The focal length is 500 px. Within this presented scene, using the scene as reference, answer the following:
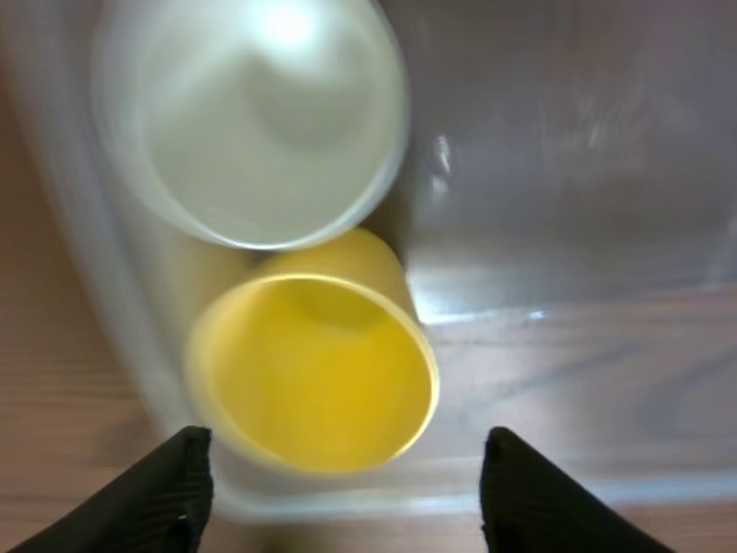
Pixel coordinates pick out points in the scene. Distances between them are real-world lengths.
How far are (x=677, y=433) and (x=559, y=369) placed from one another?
0.234 feet

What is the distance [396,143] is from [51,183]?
164 millimetres

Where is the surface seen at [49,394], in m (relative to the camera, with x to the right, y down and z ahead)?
(-0.186, 0.068, 0.277)

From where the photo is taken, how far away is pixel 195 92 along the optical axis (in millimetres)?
198

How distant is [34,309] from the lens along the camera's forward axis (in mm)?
256

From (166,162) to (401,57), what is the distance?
101 mm

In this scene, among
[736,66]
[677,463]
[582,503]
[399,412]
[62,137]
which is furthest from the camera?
[677,463]

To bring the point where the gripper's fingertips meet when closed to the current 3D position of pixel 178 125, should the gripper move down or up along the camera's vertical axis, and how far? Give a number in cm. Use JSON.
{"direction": "up", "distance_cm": 8.9}

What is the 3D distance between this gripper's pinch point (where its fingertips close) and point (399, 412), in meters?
0.071

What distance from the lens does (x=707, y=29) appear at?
0.186 metres

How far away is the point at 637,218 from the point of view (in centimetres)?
21.5

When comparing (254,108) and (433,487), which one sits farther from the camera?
(433,487)

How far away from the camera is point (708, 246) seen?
8.58 inches

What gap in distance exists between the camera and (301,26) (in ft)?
0.635

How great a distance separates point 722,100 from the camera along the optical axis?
195 millimetres

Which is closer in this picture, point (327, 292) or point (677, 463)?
point (327, 292)

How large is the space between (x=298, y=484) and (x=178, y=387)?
90mm

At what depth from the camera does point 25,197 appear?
0.756 ft

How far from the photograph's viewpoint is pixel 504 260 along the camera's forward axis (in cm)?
22.7

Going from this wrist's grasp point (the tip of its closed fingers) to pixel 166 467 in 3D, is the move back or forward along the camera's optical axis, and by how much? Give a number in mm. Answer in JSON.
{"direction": "back", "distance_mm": 22}

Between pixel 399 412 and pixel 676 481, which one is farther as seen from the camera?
pixel 676 481

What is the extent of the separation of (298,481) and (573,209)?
0.683ft

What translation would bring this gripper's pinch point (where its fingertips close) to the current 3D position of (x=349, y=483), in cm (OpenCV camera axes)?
(-0.5, 8.5, 19.1)

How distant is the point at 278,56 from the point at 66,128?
104 mm

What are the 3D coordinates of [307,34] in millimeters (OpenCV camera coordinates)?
(-24, -95, 195)

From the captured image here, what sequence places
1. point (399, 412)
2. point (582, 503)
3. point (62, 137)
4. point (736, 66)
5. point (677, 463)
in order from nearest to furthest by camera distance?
point (582, 503) < point (399, 412) < point (736, 66) < point (62, 137) < point (677, 463)

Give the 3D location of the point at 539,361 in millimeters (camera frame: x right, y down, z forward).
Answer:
(82, 41, 246)
